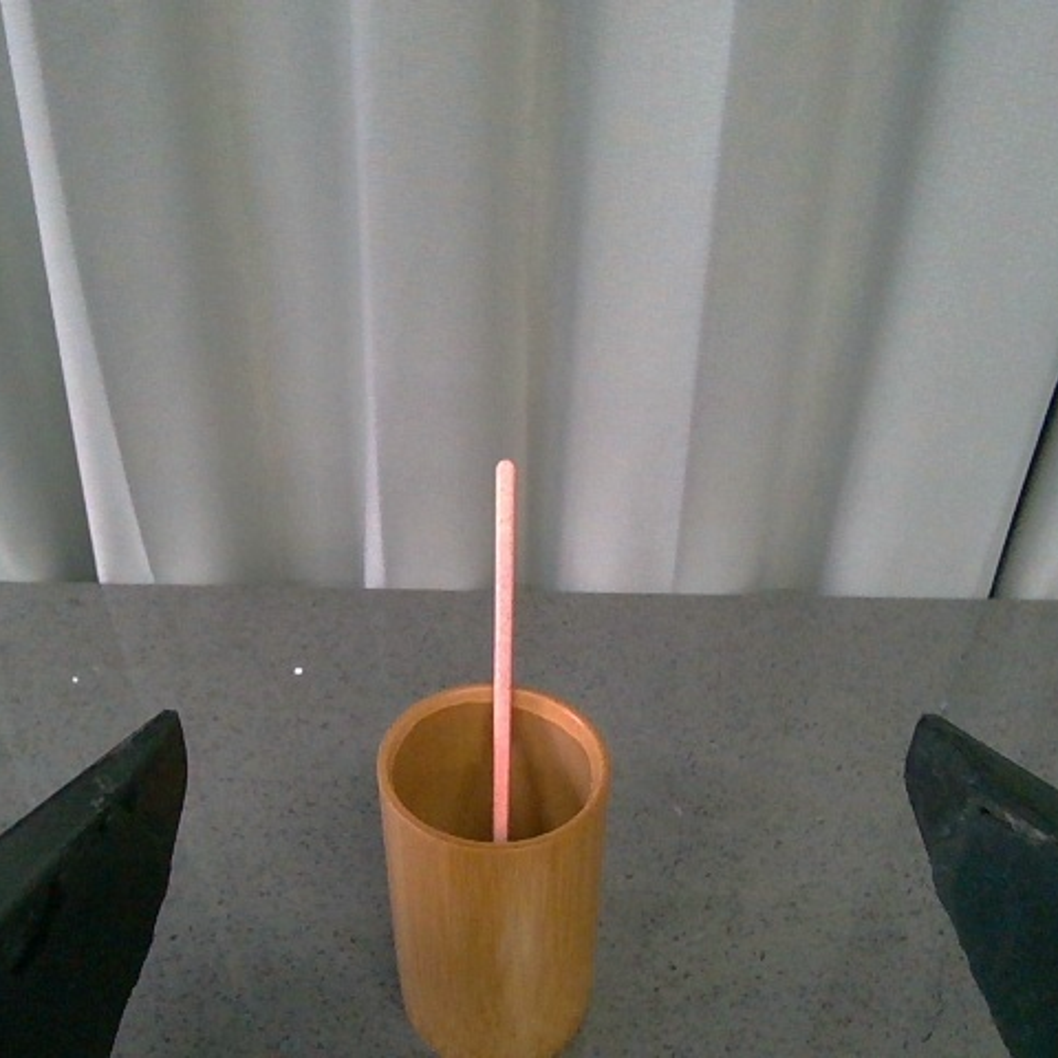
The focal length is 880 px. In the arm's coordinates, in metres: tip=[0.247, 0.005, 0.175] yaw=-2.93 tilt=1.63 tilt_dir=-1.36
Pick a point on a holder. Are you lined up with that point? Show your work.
Holder: at (488, 904)
Where the gripper would land if lowered vertically: below the image
Gap right in the image: about -0.003 m
Gap up in the image: about 0.128 m
Image right, in the arm's axes = (cos(yaw), sin(yaw)) = (cos(-2.93), sin(-2.93)) = (-0.978, -0.210)
Image up, in the arm's axes = (-sin(yaw), cos(yaw)) = (0.210, -0.978)
Move = gap right * image right + gap up * image up = -0.003 * (-0.978, -0.210) + 0.128 * (0.210, -0.978) = (0.030, -0.125) m
New position = tip + move = (0.247, 0.005) + (0.030, -0.125) = (0.277, -0.120) m
Distance to move = sqrt(0.030^2 + (-0.125)^2) = 0.129 m
Lined up (within 0.02 m)? 0.129 >= 0.02, so no
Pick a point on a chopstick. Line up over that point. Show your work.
Chopstick: at (503, 640)
Where the gripper would land if lowered vertically: below the image
Gap right in the image: about 0.005 m
Gap up in the image: about 0.206 m
Image right, in the arm's axes = (cos(yaw), sin(yaw)) = (cos(-2.93), sin(-2.93)) = (-0.978, -0.210)
Image up, in the arm's axes = (-sin(yaw), cos(yaw)) = (0.210, -0.978)
Move = gap right * image right + gap up * image up = 0.005 * (-0.978, -0.210) + 0.206 * (0.210, -0.978) = (0.038, -0.203) m
New position = tip + move = (0.247, 0.005) + (0.038, -0.203) = (0.285, -0.198) m
Distance to move = sqrt(0.038^2 + (-0.203)^2) = 0.207 m
Lined up before the move (within 0.02 m)? 0.207 >= 0.02, so no
